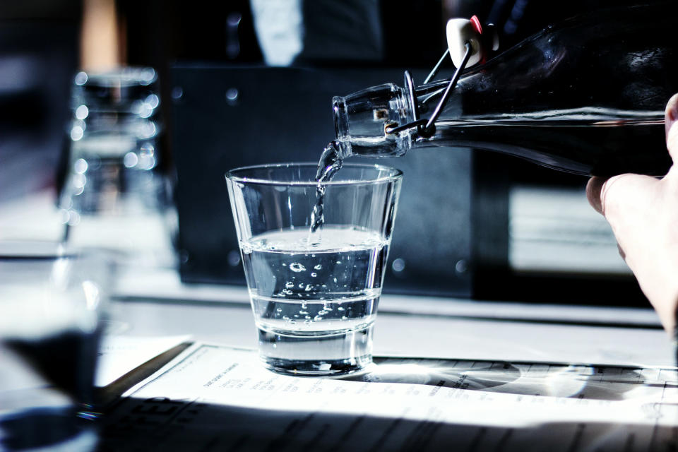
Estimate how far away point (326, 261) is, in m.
0.73
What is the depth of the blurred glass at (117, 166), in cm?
145.5
